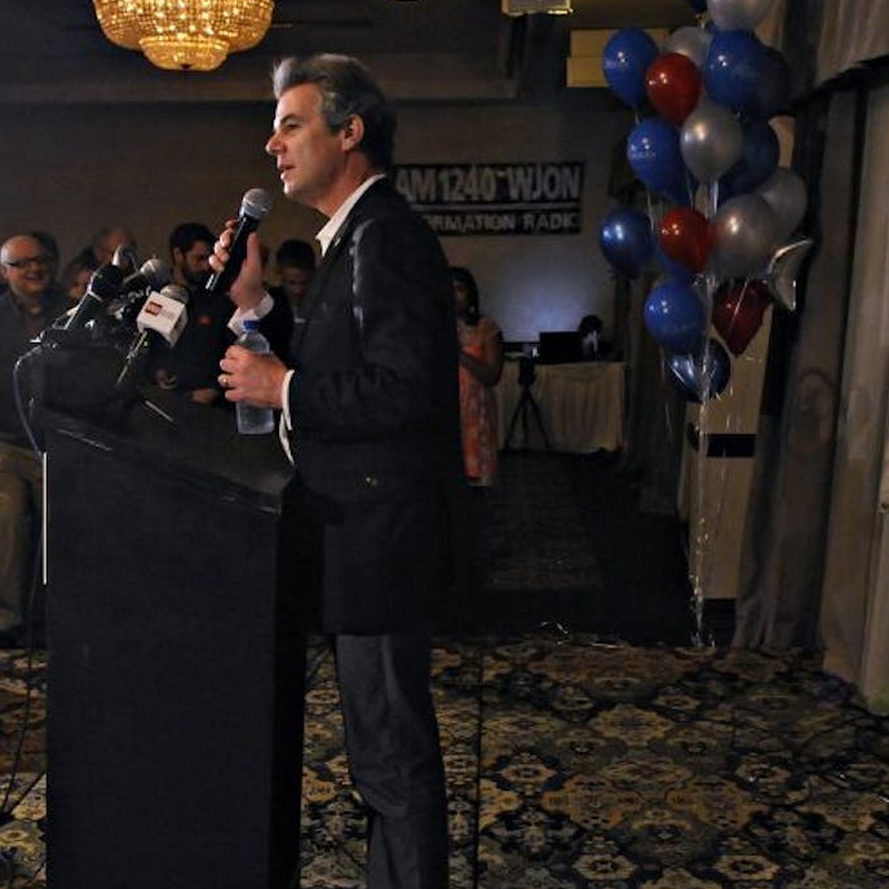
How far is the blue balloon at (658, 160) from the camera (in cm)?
434.8
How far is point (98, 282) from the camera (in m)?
2.355
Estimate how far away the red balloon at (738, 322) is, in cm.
431.6
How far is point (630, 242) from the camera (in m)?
4.723
